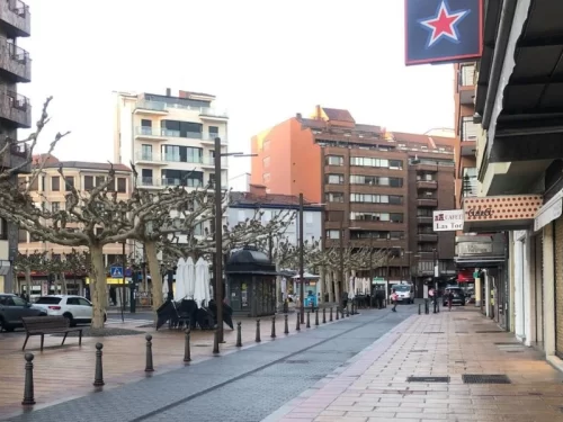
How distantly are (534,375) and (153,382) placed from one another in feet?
23.5

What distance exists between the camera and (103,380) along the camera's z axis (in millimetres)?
15532

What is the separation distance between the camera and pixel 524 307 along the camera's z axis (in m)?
26.0

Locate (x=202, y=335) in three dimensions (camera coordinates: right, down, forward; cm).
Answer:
(-282, 444, 3077)

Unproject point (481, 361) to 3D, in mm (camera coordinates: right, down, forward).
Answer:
(4531, 3426, 19933)

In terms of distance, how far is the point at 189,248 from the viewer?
40703 millimetres

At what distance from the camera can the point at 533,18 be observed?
598cm

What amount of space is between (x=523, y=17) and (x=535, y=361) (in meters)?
15.4

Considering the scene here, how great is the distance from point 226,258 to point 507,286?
60.3 ft

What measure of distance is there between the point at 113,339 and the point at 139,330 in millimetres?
5224

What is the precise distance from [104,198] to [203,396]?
21363 millimetres

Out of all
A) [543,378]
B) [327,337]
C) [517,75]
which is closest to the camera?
[517,75]

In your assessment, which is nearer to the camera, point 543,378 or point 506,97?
point 506,97

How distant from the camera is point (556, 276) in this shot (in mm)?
18371

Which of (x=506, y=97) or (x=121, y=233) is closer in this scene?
(x=506, y=97)

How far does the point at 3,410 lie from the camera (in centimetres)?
1253

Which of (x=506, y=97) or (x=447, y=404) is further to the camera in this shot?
(x=447, y=404)

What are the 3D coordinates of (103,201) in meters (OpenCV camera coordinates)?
(-7.24, -0.36, 35.02)

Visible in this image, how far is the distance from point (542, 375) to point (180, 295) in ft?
65.7

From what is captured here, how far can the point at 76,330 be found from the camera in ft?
106

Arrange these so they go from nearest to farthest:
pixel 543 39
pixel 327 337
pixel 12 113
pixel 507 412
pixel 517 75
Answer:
pixel 543 39
pixel 517 75
pixel 507 412
pixel 327 337
pixel 12 113

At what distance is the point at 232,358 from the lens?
70.2 feet

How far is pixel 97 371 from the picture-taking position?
15411 millimetres
